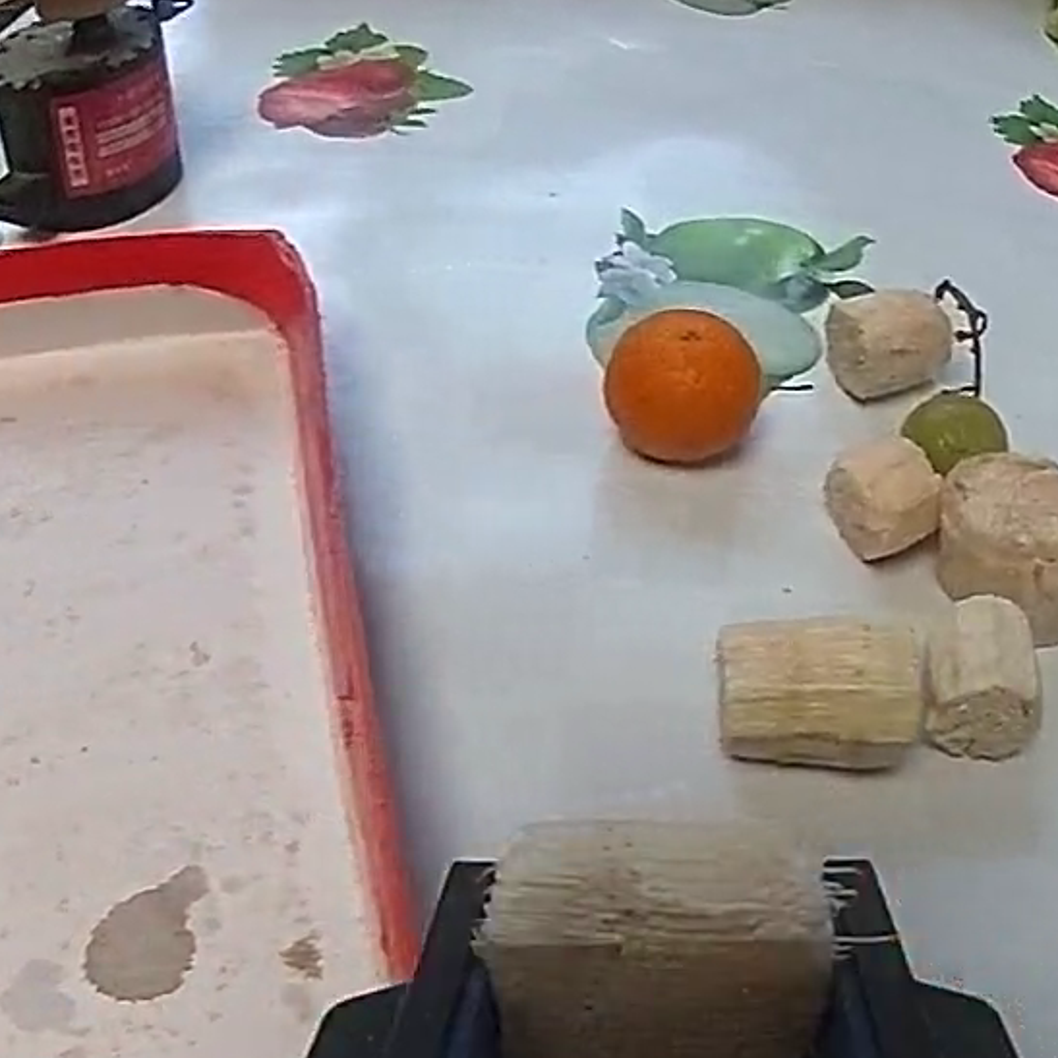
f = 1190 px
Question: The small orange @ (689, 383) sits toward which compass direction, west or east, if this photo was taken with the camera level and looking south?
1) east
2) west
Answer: 2) west

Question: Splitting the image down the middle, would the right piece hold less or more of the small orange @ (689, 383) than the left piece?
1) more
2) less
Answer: 1) more

